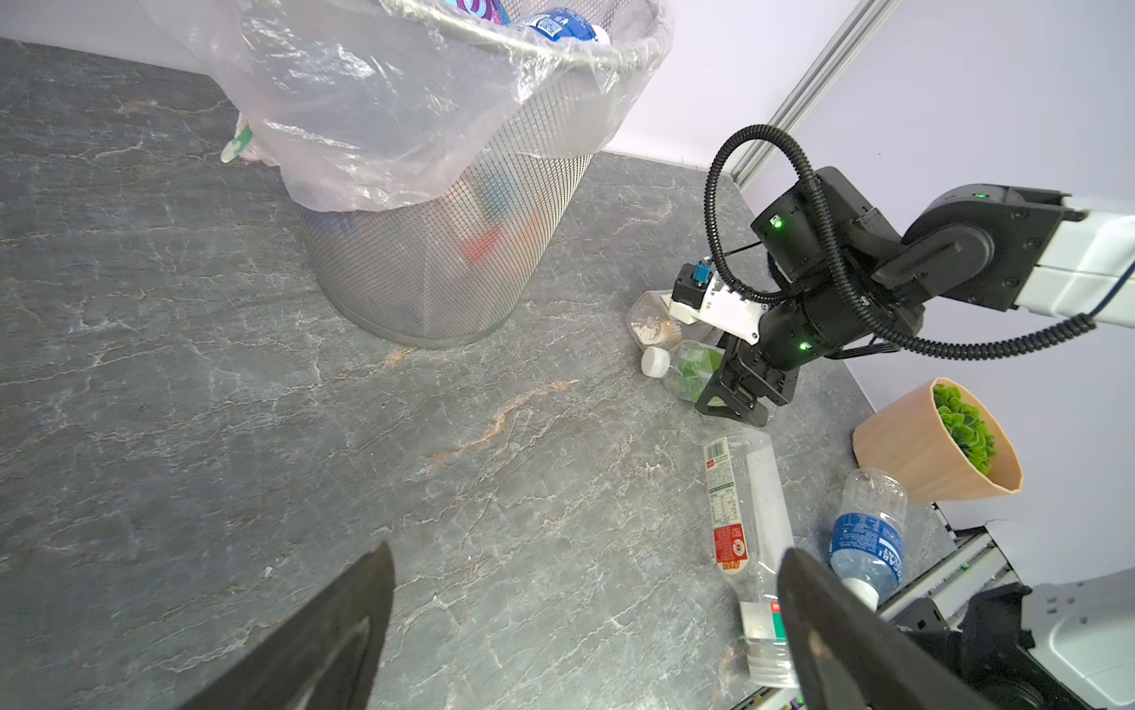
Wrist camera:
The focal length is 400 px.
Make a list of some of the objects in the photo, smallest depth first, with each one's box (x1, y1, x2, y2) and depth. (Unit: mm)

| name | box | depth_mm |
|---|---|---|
| clear plastic bag | [140, 0, 673, 212] | 183 |
| metal mesh trash bin | [303, 62, 596, 347] | 302 |
| clear plastic bottle | [703, 430, 799, 688] | 364 |
| clear plastic bottle | [829, 469, 907, 610] | 411 |
| green plant | [933, 384, 995, 476] | 469 |
| orange plant pot | [852, 377, 1023, 504] | 488 |

